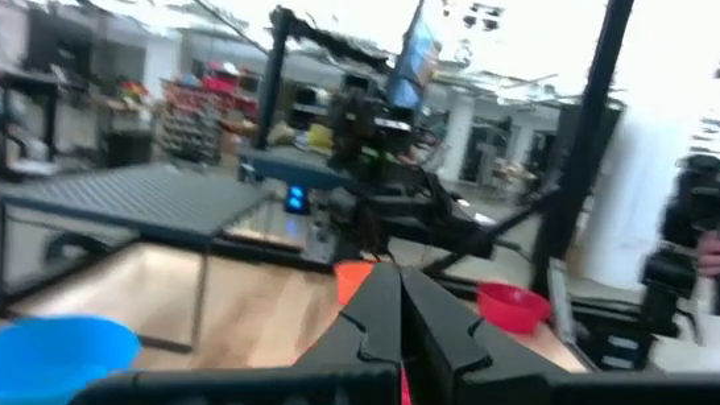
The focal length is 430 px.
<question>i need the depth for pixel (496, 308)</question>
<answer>around 25.3 inches</answer>
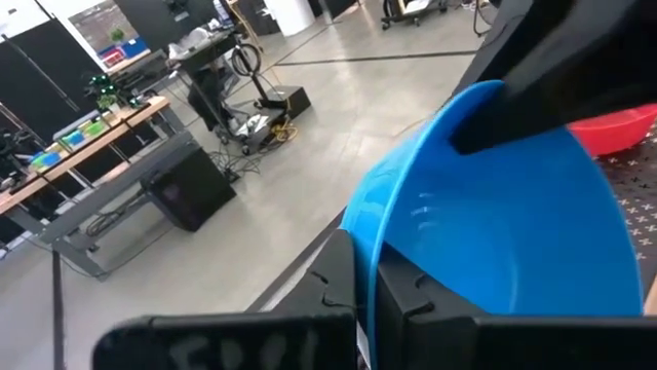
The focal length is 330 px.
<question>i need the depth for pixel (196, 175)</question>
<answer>around 93.9 inches</answer>
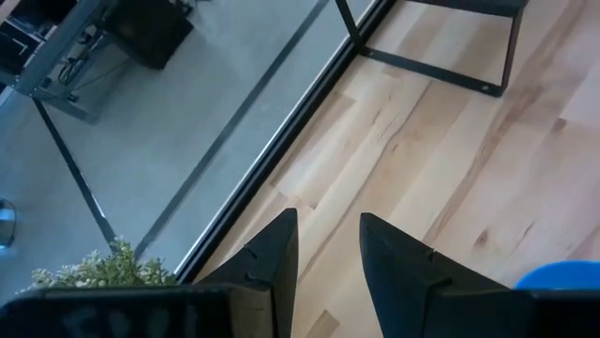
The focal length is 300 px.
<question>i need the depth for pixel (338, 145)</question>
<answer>around 16.7 inches</answer>
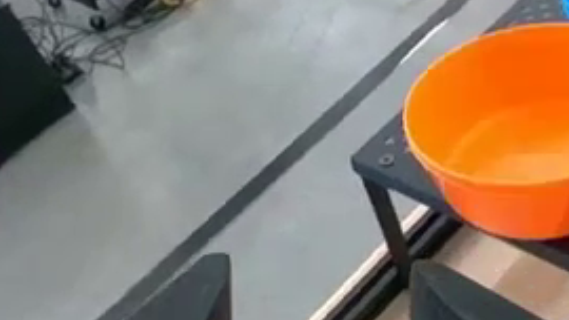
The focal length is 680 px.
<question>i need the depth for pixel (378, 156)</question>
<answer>around 16.1 inches</answer>
